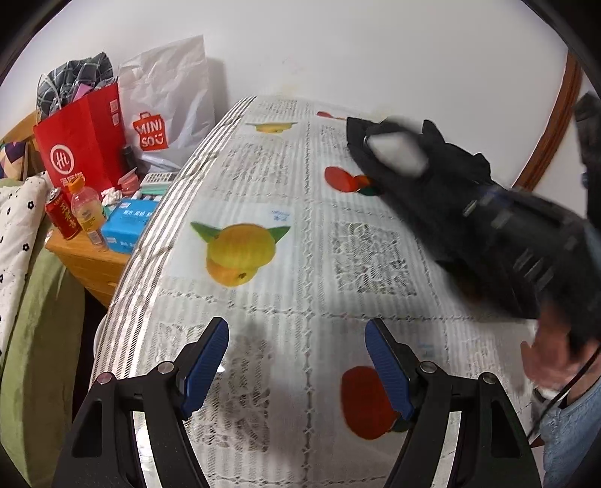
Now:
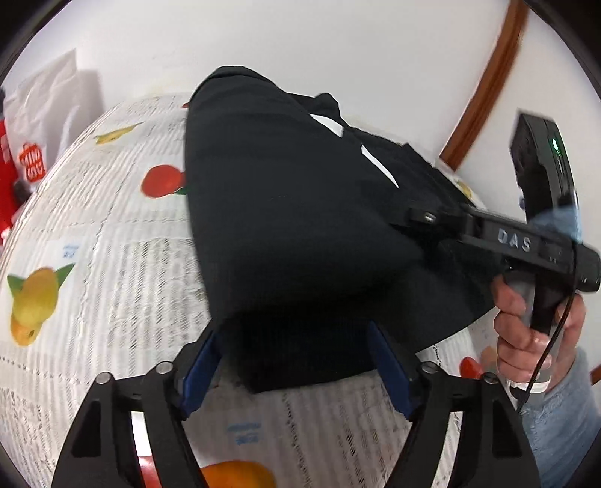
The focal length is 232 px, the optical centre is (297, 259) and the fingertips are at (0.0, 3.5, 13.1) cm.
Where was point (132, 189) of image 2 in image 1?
[318, 180]
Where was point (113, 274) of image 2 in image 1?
[329, 241]
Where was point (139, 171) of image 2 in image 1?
[317, 166]
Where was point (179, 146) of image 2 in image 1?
[341, 154]
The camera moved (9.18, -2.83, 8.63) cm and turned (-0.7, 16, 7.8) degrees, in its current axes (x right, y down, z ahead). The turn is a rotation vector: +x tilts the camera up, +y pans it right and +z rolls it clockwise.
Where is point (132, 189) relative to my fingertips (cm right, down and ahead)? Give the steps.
Same point in image 1: (318, 180)
Lens distortion: too large to triangulate
Estimated depth ≈ 16.5 cm
Right of the camera ≈ -15.1 cm
Down from the camera ≈ -6.4 cm
From the fingertips = (right, down, depth) − fingertips = (-15.1, -6.4, 16.5) − (0.0, 3.5, 13.1) = (-15.1, -9.9, 3.4) cm
Between the fingers? no
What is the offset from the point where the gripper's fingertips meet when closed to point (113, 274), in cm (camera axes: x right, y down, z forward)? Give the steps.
Same point in image 1: (329, 241)
Lens distortion: too large to triangulate
Estimated depth ≈ 11.8 cm
Right of the camera ≈ -12.2 cm
Down from the camera ≈ 1.0 cm
From the fingertips = (right, down, depth) − fingertips = (-12.2, 1.0, 11.8) − (0.0, 3.5, 13.1) = (-12.2, -2.5, -1.3) cm
Between the fingers? no
